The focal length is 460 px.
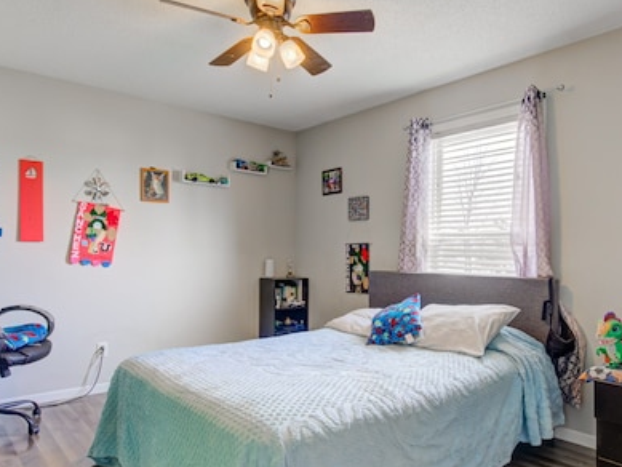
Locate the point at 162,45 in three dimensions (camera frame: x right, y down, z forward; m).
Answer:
(-0.95, -1.22, 3.15)

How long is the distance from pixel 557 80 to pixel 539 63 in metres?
0.19

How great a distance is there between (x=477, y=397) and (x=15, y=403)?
324 centimetres

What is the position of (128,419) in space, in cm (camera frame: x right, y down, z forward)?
(-92, 95, 240)

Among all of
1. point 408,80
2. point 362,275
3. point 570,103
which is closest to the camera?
point 570,103

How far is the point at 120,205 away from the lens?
413 cm

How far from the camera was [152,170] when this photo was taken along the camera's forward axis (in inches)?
169

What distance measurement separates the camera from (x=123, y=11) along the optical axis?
2738mm

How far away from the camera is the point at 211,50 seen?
3183 mm

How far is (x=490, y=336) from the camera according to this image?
2626mm

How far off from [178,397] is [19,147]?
8.96 ft

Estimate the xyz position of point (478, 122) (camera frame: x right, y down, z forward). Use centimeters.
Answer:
(127, -83, 340)

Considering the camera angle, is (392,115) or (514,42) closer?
(514,42)

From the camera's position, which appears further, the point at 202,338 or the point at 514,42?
the point at 202,338

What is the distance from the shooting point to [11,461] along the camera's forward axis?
273 cm

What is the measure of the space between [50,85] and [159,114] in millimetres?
839

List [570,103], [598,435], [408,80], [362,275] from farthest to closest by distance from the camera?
1. [362,275]
2. [408,80]
3. [570,103]
4. [598,435]

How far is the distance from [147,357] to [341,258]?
239cm

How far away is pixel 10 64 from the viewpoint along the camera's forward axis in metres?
3.62

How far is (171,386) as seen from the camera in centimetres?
210

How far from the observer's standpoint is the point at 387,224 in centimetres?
409

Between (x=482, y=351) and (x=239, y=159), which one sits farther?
(x=239, y=159)

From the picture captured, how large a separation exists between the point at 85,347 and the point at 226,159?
83.5 inches
